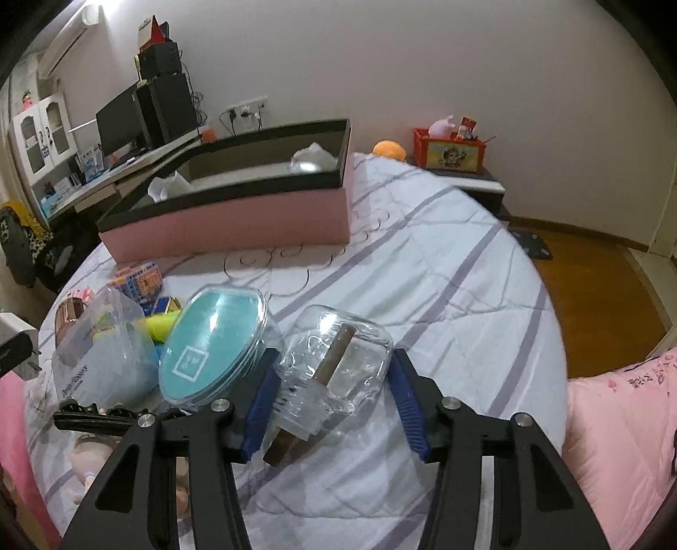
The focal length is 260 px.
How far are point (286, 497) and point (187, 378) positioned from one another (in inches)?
2.59

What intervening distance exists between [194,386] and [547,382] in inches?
6.76

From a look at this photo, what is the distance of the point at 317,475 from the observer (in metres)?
0.087

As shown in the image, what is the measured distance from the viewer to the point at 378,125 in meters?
1.103

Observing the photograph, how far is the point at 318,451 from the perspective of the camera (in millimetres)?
95

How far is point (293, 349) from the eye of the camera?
114mm

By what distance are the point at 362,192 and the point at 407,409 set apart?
22.0 centimetres

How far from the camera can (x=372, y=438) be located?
96 millimetres

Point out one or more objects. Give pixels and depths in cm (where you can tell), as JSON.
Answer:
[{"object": "red crate", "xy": [450, 150], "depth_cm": 95.4}, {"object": "clear plastic pack", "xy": [105, 355]}, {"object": "clear glass jar", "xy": [338, 363]}, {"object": "teal-lidded round case", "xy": [216, 346], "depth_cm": 10.7}]

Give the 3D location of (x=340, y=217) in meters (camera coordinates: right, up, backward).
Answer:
(0.005, 0.052, -0.180)

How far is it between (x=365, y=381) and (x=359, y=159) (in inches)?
12.20

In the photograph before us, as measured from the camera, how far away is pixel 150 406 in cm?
10.8

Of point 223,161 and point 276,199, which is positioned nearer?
point 276,199

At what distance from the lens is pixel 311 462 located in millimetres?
92

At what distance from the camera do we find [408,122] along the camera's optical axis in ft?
3.488

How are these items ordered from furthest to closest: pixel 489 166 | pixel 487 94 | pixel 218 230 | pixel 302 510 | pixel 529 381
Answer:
1. pixel 489 166
2. pixel 487 94
3. pixel 218 230
4. pixel 529 381
5. pixel 302 510

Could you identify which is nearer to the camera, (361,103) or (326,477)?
(326,477)

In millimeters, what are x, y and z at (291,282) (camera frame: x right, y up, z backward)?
(-27, 5, -170)
